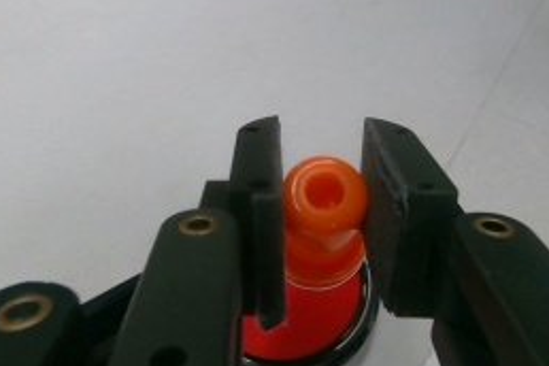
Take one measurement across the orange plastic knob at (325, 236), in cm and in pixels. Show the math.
Physical span ≈ 3.0 cm
Endpoints: (325, 158), (325, 288)
Span in the image = 288 − 158 = 130 px
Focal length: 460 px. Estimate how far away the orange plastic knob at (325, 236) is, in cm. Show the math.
Distance from the camera = focal length × physical span / span in the image = 460 × 3.0 / 130 = 10.6 cm
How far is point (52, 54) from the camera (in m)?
0.231
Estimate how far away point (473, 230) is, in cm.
7.5
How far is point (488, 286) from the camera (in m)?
0.064
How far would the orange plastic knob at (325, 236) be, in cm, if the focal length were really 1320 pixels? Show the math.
Distance from the camera = focal length × physical span / span in the image = 1320 × 3.0 / 130 = 30.5 cm
